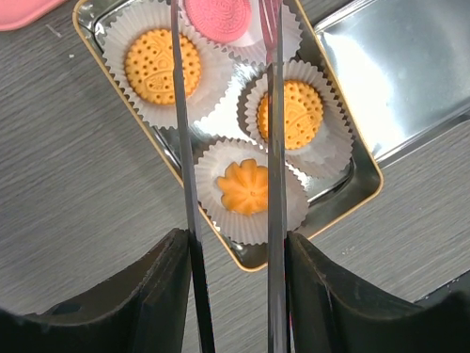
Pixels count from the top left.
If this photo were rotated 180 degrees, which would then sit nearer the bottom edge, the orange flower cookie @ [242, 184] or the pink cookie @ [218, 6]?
the pink cookie
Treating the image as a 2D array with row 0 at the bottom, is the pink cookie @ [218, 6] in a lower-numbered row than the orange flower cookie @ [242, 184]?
no
